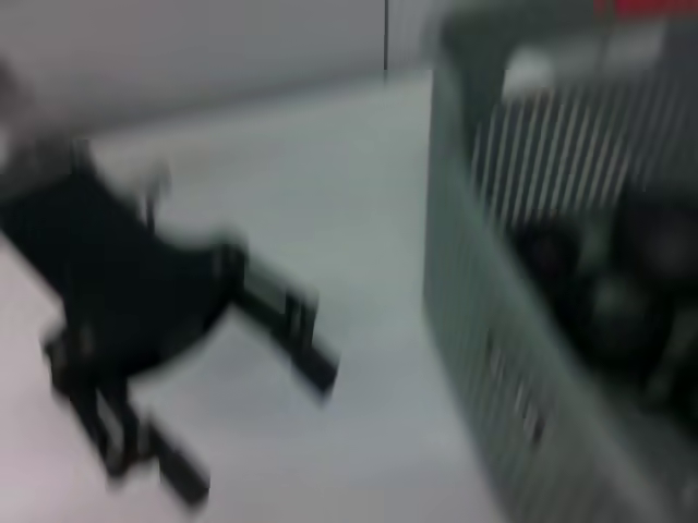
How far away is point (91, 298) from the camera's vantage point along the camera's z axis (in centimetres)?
26.3

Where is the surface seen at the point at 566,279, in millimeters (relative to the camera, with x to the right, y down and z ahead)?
(139, 9, 438)

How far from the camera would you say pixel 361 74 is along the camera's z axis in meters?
0.621

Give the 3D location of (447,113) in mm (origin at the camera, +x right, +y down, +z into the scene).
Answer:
(44, -73, 319)

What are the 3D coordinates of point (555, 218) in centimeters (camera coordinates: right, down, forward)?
(14.5, -3.4, 48.1)

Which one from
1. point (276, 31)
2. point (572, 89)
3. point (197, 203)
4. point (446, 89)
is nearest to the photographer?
point (446, 89)

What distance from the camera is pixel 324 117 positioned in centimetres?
58.0

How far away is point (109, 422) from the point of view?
249 mm

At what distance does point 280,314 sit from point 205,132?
331 millimetres

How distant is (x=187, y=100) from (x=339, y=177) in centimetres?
17.6

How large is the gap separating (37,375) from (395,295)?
236 mm

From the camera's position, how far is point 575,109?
0.441m

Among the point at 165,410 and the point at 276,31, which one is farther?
the point at 276,31

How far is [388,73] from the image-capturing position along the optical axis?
2.040 feet

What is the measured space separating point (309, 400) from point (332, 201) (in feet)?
0.565

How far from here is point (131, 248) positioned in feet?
0.914

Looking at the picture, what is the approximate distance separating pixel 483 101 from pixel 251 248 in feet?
0.637

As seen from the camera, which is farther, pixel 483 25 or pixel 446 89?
pixel 483 25

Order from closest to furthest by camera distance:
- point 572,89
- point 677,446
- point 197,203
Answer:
point 677,446 < point 572,89 < point 197,203

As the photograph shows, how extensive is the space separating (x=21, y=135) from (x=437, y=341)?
0.430 meters

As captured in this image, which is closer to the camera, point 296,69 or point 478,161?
point 478,161

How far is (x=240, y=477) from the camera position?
0.377 meters

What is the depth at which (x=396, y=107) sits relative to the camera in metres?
0.586
